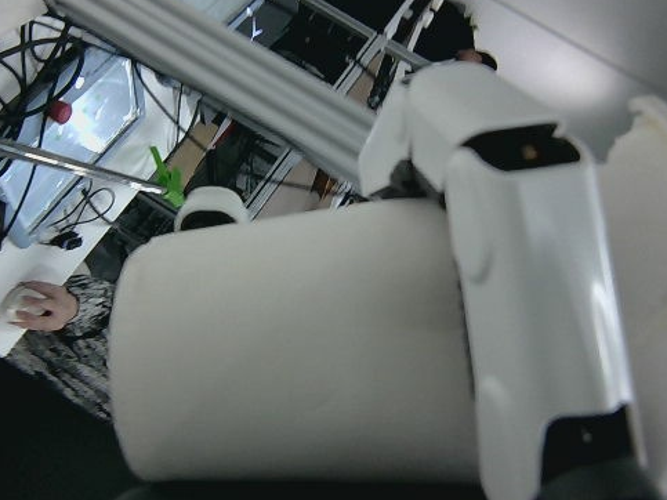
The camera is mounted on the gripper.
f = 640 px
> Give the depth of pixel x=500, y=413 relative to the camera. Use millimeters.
~75 millimeters
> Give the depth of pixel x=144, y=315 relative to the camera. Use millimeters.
~109 millimeters
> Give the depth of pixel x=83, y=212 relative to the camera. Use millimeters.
~994 millimeters
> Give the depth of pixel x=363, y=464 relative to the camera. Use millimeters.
~100 millimeters
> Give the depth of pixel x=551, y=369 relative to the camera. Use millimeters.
~71 millimeters
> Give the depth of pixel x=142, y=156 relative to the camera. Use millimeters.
~1076 millimeters
